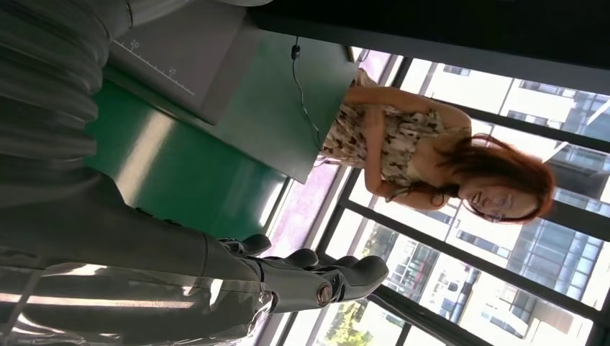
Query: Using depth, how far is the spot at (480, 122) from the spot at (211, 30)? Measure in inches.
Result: ~93.5 in.
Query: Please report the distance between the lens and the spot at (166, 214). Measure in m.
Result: ~0.457 m.
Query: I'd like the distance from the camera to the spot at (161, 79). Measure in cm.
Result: ~31.7 cm.
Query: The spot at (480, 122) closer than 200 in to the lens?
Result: Yes.
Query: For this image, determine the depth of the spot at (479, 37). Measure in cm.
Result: ~26.6 cm.
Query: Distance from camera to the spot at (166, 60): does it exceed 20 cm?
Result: Yes.
